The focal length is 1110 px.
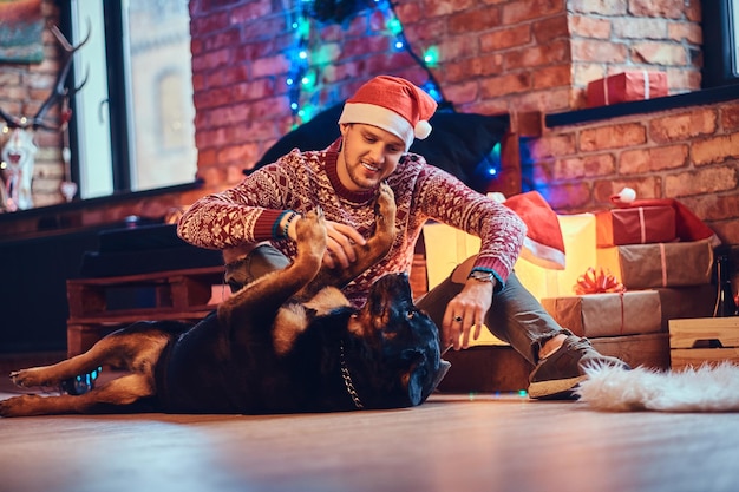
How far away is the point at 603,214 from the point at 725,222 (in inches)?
18.8

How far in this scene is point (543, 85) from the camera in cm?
415

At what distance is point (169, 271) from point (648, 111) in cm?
188

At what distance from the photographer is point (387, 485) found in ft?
4.73

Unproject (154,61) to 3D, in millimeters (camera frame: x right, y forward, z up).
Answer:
(-1255, 6469, 1072)

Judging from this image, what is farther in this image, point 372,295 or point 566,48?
point 566,48

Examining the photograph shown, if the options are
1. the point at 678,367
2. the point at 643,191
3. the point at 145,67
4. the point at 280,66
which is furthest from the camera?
the point at 145,67

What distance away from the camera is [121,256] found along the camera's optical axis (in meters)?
4.45

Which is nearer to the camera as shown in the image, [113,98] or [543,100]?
[543,100]

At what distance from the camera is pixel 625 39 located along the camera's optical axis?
4.15 meters

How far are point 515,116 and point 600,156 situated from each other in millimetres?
343

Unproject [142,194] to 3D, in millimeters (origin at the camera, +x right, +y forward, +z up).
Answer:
(-1202, 5875, 275)

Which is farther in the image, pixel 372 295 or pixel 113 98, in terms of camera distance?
pixel 113 98

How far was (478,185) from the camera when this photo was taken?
13.7 feet

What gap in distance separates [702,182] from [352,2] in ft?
5.76

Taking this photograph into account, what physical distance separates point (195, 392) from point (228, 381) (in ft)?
0.41

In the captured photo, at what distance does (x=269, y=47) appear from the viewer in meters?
5.19

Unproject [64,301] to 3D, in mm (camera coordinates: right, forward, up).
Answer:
(-1647, 5996, -299)

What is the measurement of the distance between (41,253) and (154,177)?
0.80 m

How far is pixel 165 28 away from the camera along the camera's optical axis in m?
6.37

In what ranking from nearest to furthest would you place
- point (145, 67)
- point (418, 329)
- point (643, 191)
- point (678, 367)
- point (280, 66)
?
point (418, 329) → point (678, 367) → point (643, 191) → point (280, 66) → point (145, 67)

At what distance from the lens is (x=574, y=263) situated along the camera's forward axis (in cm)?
357

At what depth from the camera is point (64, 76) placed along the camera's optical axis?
6551 mm
